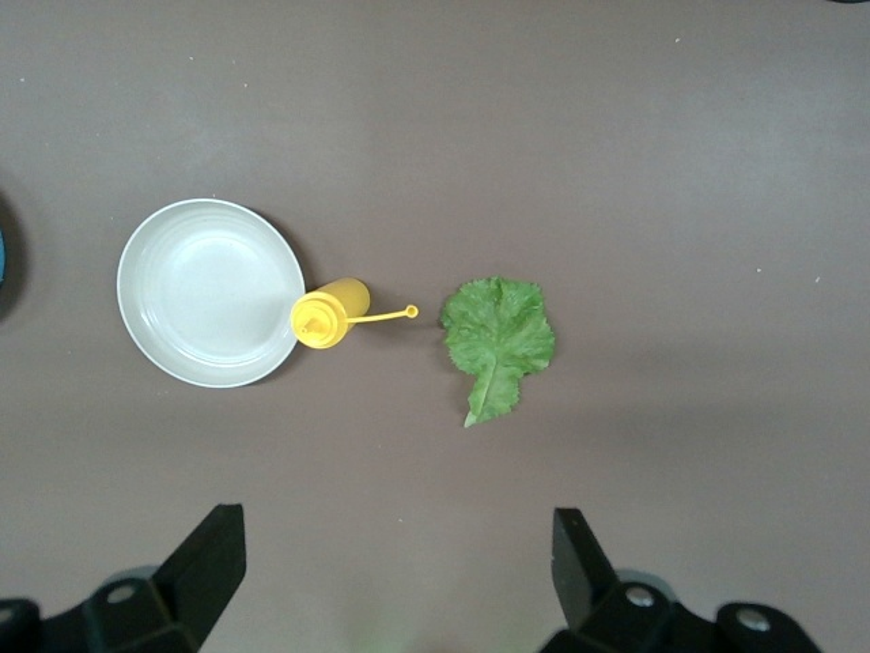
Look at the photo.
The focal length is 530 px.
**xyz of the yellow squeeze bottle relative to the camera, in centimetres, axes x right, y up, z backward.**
-9.0, 1.2, -41.7

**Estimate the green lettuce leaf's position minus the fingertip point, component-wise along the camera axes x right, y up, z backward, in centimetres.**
7.6, 4.7, -39.8

